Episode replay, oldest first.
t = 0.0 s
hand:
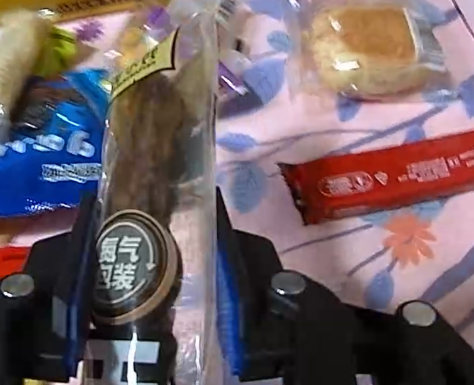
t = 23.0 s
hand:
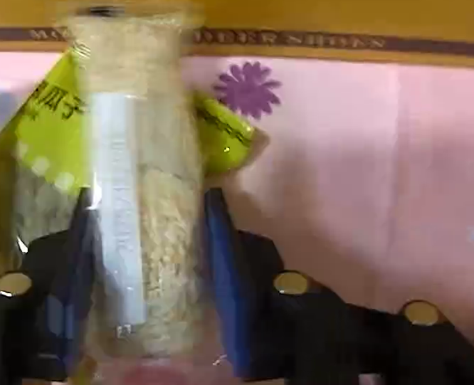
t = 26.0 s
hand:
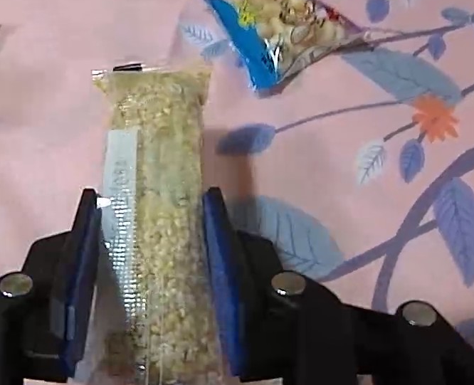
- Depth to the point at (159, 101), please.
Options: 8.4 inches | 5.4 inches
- 5.4 inches
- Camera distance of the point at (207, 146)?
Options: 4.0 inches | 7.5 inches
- 7.5 inches
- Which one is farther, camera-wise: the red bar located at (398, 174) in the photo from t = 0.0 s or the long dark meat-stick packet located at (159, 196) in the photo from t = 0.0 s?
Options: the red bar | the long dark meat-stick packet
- the red bar
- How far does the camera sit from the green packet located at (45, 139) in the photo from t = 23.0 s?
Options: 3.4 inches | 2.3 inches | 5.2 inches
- 5.2 inches
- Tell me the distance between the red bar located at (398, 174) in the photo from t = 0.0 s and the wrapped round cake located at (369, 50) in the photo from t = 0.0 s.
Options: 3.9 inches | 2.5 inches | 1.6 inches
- 2.5 inches
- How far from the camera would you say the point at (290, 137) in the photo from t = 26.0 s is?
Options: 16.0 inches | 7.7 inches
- 7.7 inches
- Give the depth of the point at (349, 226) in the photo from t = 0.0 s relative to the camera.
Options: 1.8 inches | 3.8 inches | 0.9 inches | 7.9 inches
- 7.9 inches
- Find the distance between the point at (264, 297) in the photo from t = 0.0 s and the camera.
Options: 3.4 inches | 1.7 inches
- 3.4 inches
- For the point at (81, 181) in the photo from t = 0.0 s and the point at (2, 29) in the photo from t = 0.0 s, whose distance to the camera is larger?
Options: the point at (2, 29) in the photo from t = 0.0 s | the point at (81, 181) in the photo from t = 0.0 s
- the point at (2, 29) in the photo from t = 0.0 s
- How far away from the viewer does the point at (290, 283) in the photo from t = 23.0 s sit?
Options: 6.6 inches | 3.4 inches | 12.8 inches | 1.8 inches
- 3.4 inches
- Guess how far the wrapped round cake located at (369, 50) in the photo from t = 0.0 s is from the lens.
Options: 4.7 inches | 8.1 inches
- 8.1 inches
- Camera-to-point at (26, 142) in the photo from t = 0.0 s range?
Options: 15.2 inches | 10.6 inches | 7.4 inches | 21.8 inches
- 7.4 inches
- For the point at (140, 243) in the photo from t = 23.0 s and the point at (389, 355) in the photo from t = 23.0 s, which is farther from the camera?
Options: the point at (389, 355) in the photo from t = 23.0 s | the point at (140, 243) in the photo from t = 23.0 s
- the point at (140, 243) in the photo from t = 23.0 s
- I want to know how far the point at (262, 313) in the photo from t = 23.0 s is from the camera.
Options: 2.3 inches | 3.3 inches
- 3.3 inches
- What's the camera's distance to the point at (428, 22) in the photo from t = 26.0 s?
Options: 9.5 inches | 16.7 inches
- 9.5 inches
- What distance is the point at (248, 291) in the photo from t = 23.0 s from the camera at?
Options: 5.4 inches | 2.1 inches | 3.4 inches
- 3.4 inches
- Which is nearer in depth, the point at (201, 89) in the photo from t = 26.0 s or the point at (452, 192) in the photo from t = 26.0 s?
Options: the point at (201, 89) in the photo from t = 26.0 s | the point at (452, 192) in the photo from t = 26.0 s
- the point at (201, 89) in the photo from t = 26.0 s
